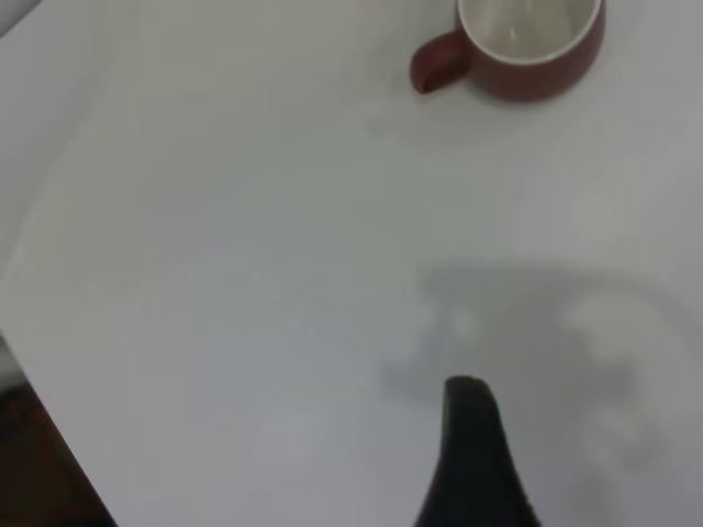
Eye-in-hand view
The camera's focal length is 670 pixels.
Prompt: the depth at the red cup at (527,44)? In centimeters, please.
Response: It's roughly 45 centimeters from the lens.

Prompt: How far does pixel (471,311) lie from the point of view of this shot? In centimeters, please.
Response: It's 48 centimeters away.

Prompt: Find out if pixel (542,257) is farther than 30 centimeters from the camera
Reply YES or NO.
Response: YES

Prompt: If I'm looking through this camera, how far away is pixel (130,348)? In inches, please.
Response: Roughly 21 inches.

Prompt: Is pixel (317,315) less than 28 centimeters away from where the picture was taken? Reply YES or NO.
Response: NO

